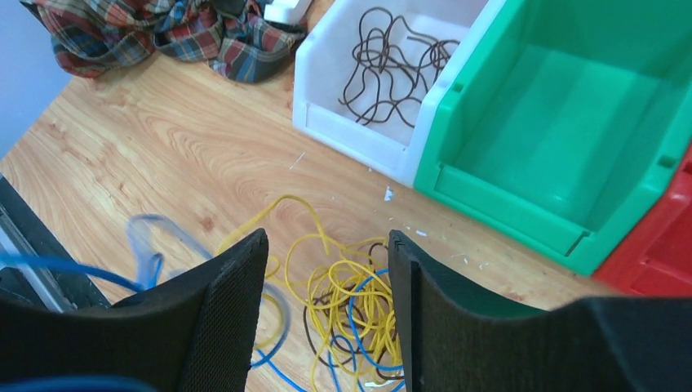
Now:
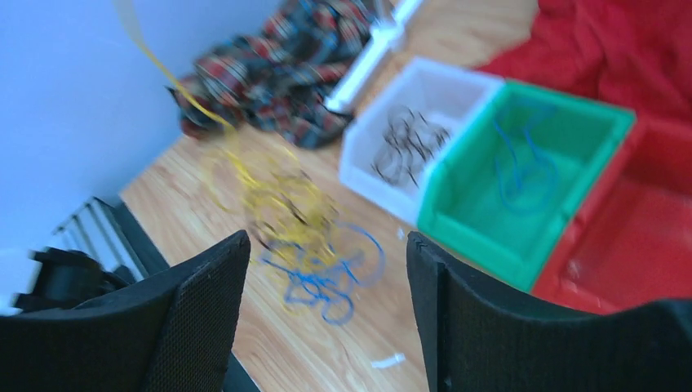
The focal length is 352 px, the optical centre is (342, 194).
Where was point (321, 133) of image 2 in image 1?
[262, 57]
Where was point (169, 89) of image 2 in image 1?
[28, 5]
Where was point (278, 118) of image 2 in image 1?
[200, 40]
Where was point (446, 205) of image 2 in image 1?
[454, 150]
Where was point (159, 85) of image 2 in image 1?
[15, 0]
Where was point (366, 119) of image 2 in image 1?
[326, 30]
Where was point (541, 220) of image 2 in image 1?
[586, 160]
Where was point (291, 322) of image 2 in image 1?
hidden
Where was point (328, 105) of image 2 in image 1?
[267, 14]
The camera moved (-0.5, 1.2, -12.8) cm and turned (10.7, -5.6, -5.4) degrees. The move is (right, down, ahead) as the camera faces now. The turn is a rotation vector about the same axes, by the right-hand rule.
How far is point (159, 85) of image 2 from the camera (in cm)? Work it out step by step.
Match in image 1: (15, 0)
Lens distortion: small
With the camera's turn undone = (15, 0) rotated by (-10.7, 5.6, 5.4) degrees = (110, 66)
Parallax in x = 110 − 159 = -49 px
Pixels from centre = 110 − 342 = -232 px
Depth = (focal length × move right − pixels from centre × move ahead) / parallax = (352 × (-0.5) − (-232) × (-12.8)) / (-49) = (-176 − 2969.6) / (-49) = -3145.6 / (-49) = 64.2 cm
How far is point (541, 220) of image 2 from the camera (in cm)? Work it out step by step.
Match in image 1: (586, 160)
Lens distortion: small
With the camera's turn undone = (586, 160) rotated by (-10.7, 5.6, 5.4) degrees = (642, 253)
Parallax in x = 642 − 541 = 101 px
Pixels from centre = 642 − 342 = 300 px
Depth = (focal length × move right − pixels from centre × move ahead) / parallax = (352 × (-0.5) − 300 × (-12.8)) / 101 = (-176 − (-3840)) / 101 = 3664 / 101 = 36.3 cm
